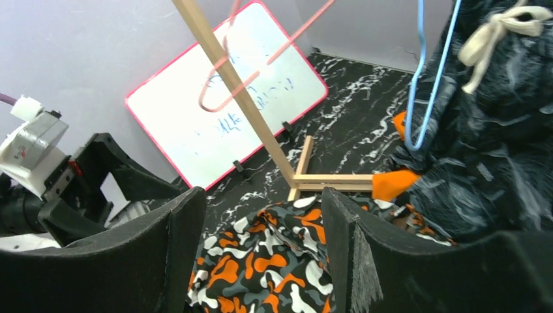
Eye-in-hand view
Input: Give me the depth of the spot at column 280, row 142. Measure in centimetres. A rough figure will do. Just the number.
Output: 73
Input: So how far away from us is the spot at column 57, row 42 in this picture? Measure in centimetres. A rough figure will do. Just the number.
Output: 57
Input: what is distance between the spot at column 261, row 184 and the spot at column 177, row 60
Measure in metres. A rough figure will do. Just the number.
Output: 0.36
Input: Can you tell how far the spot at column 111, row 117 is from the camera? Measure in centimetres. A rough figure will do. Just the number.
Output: 69
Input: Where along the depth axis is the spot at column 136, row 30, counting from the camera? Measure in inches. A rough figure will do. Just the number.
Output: 25
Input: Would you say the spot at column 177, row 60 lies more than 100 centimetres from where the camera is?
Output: No.
